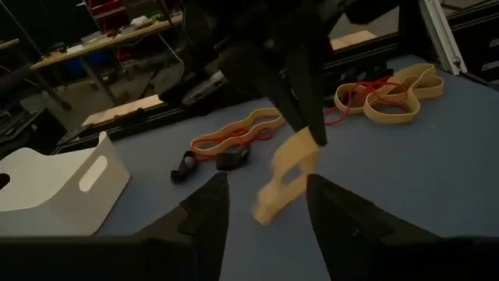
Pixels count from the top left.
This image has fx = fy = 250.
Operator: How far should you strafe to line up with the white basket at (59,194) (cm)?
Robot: left: 22.7
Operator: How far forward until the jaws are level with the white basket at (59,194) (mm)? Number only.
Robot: 148
